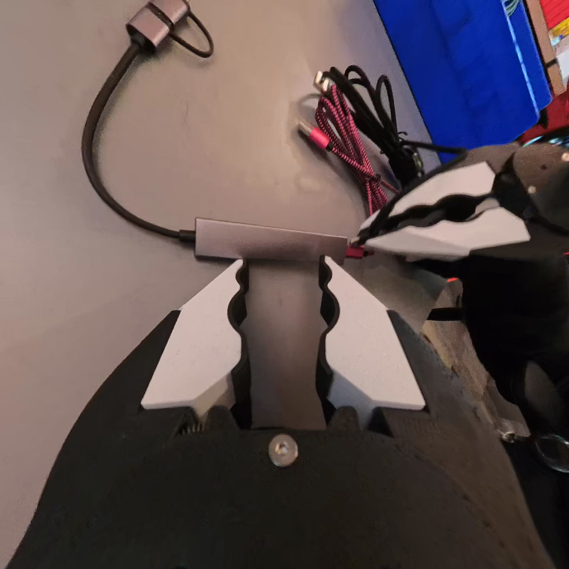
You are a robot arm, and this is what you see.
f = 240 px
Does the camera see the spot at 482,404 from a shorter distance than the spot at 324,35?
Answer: No.
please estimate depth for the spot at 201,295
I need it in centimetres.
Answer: 10.0cm.
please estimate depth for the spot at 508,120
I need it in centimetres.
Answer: 28.4cm.
